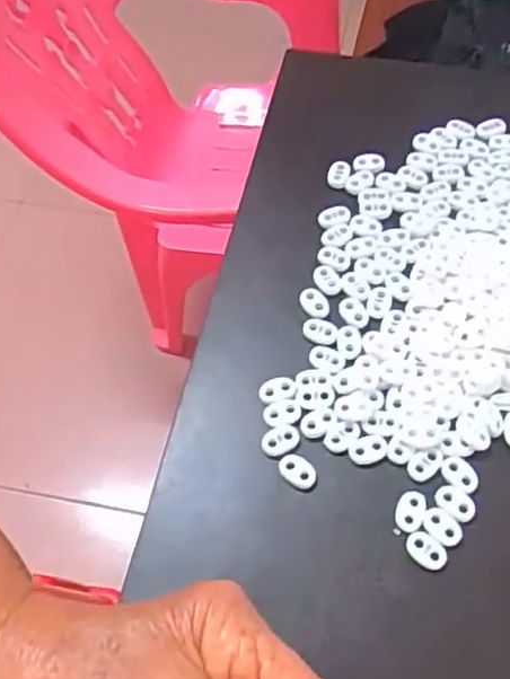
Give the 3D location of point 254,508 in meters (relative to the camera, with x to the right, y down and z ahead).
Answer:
(0.000, 0.095, 0.387)

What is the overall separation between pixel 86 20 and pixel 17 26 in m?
0.12

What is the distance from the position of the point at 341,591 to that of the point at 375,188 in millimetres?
277

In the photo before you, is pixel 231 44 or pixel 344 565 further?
pixel 231 44

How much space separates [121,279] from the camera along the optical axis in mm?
1652

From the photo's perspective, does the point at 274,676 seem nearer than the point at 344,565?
Yes

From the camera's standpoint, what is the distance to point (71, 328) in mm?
1775

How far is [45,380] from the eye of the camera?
187.2 cm

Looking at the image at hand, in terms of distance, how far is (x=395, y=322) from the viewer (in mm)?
431

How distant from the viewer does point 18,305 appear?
1783 millimetres

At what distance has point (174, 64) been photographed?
125.4 cm

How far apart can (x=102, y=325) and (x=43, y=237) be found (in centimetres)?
26.1

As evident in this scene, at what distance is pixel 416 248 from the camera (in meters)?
0.46

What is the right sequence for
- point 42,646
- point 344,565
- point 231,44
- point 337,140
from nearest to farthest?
point 42,646 < point 344,565 < point 337,140 < point 231,44

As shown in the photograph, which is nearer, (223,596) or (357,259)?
(223,596)

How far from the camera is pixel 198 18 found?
1.15 meters

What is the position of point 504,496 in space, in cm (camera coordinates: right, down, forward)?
(14.0, 8.8, 37.5)

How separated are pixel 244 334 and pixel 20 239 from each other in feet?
4.43

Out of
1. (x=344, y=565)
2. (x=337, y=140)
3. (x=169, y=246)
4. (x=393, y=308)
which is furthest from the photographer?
(x=169, y=246)

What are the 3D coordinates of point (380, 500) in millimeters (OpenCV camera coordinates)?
(71, 91, 381)

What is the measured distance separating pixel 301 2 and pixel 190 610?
111.1 cm

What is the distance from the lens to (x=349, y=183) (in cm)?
49.3

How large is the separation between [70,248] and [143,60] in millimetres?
628
